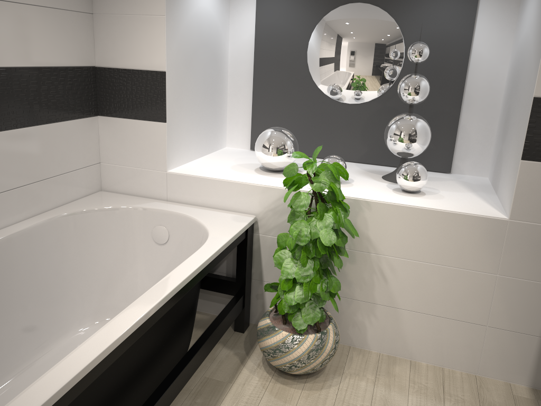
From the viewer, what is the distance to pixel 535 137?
6.69 ft

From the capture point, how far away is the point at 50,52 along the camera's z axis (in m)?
2.33

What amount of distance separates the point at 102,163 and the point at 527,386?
2.59 metres

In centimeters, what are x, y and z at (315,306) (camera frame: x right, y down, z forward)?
(21, 56, 220)

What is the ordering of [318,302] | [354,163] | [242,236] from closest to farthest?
1. [318,302]
2. [242,236]
3. [354,163]

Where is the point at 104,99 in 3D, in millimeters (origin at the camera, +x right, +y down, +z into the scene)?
(-950, -507, 2685)

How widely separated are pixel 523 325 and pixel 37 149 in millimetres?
2529

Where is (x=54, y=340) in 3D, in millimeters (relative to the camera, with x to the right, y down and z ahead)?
(-1101, 776, 2384)

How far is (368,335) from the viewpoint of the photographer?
2527 millimetres

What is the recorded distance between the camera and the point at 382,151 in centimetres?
307

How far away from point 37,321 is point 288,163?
5.04 feet

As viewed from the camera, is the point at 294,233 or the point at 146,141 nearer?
the point at 294,233

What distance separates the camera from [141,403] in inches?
74.8

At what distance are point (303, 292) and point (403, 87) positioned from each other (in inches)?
49.7

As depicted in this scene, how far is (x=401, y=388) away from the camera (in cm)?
227

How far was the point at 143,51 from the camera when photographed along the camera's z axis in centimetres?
253

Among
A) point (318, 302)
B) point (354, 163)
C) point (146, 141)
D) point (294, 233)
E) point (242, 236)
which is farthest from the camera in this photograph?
point (354, 163)

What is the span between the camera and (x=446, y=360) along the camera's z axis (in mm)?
2422

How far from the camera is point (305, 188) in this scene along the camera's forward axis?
2470 millimetres

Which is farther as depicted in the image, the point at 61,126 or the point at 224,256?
the point at 61,126

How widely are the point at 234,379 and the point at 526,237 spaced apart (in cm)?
153

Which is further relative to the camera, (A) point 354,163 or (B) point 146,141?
(A) point 354,163

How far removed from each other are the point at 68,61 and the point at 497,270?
239 centimetres
